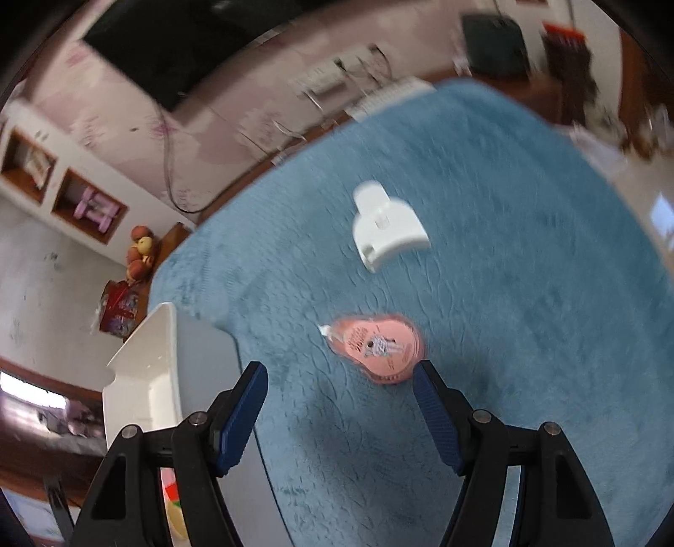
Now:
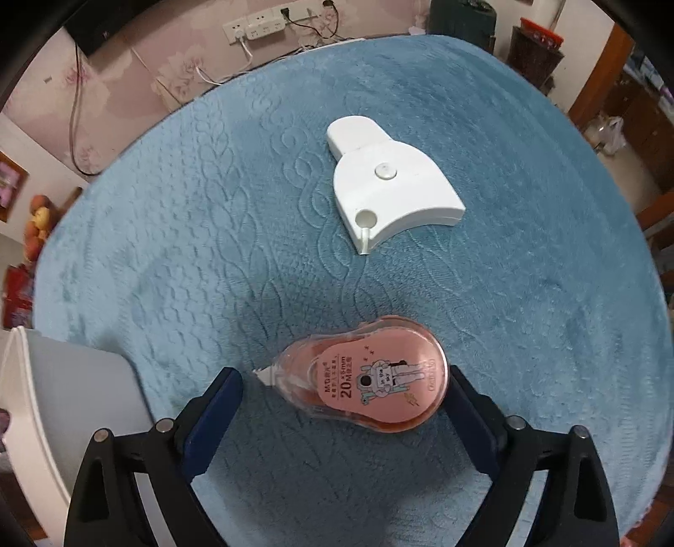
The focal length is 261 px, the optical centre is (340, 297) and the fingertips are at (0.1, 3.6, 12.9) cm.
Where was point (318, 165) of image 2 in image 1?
[352, 218]
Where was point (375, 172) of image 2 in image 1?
[376, 224]
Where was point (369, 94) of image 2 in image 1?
[387, 160]
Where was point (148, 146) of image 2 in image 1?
[246, 202]
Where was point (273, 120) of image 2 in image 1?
[327, 187]
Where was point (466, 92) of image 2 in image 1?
[459, 140]
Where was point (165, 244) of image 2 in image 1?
[263, 268]
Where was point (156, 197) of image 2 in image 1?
[255, 239]
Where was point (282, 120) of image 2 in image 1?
[332, 187]
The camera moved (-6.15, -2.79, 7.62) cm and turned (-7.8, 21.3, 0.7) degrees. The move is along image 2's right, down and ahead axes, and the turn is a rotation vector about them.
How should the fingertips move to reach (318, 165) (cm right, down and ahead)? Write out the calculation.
Same point in image 1: (352, 218)
Lens distortion: small
Without the rotation = (352, 218) rotated by (7.8, -21.3, -0.7) degrees = (248, 172)
Disparity in x = 248 - 318 = -70 px
Pixels from centre = 248 - 340 = -92 px
Depth = (focal length * move right - pixels from centre * move ahead) / disparity = (261 * (-6.15) - (-92) * 7.62) / (-70) = (-1605.15 - (-701.04)) / (-70) = -904.11 / (-70) = 12.9 cm
Right of the camera ≈ -1.2 cm
Down from the camera ≈ -7.2 cm
Offset = (right, down, depth) - fingertips = (-1.2, -7.2, 12.9) - (0.1, 3.6, 12.9) = (-1.3, -10.8, 0.0) cm
If I closed now, would that point be between the fingertips? no
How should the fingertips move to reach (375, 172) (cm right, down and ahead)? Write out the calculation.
Same point in image 1: (376, 224)
Lens distortion: small
Without the rotation = (376, 224) rotated by (7.8, -21.3, -0.7) degrees = (276, 182)
Disparity in x = 276 - 375 = -99 px
Pixels from centre = 276 - 340 = -64 px
Depth = (focal length * move right - pixels from centre * move ahead) / disparity = (261 * (-6.15) - (-64) * 7.62) / (-99) = (-1605.15 - (-487.68)) / (-99) = -1117.47 / (-99) = 11.3 cm
Right of the camera ≈ 1.7 cm
Down from the camera ≈ -6.0 cm
Offset = (right, down, depth) - fingertips = (1.7, -6.0, 11.3) - (0.1, 3.6, 12.9) = (1.6, -9.6, -1.6) cm
If I closed now, would that point be between the fingertips? no
